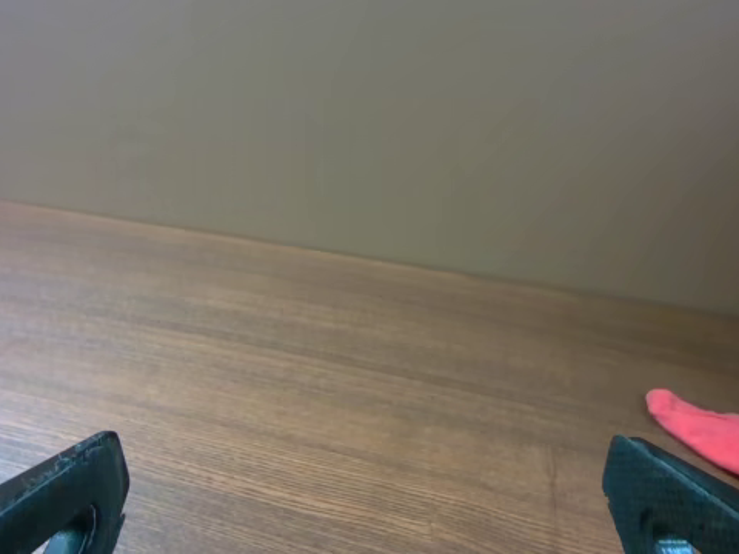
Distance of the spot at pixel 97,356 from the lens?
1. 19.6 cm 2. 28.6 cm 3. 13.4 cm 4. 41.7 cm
4
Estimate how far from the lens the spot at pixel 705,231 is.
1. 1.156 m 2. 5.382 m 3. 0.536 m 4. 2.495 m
3
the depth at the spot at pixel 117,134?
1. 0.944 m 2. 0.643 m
2
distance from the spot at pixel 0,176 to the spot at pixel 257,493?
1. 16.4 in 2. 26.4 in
2
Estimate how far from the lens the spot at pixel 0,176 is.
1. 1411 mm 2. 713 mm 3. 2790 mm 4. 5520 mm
2
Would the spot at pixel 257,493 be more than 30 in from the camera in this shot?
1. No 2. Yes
1
